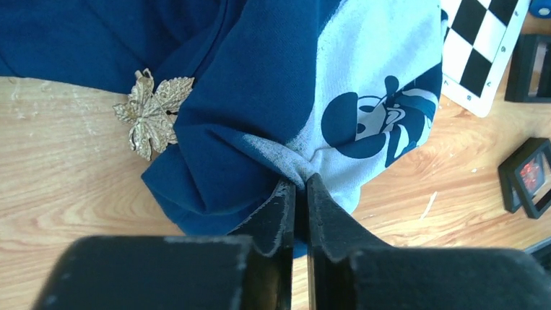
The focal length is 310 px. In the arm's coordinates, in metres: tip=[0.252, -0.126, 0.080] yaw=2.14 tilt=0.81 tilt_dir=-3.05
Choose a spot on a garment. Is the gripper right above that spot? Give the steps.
Garment: pixel (305, 43)
Where the gripper would land: (255, 147)
Error right in the picture ≈ -0.007 m (measured in the arm's xy plane; from this camera angle, the point appears right of the landing spot)
Error up in the picture ≈ 0.059 m
Picture right, in the arm's axes = (cos(yaw), sin(yaw)) = (cos(2.14), sin(2.14)) = (-0.539, 0.842)
Picture up, in the arm's axes = (-sin(yaw), cos(yaw)) = (-0.842, -0.539)
Move = error right × picture right + error up × picture up = -0.007 × (-0.539, 0.842) + 0.059 × (-0.842, -0.539) = (-0.046, -0.038) m
Goal = tip + move = (0.252, -0.126) + (-0.046, -0.038) = (0.206, -0.164) m
Distance to move = √((-0.046)² + (-0.038)²) = 0.060 m
Lined up (within 0.02 m)? 0.060 ≥ 0.02, so no
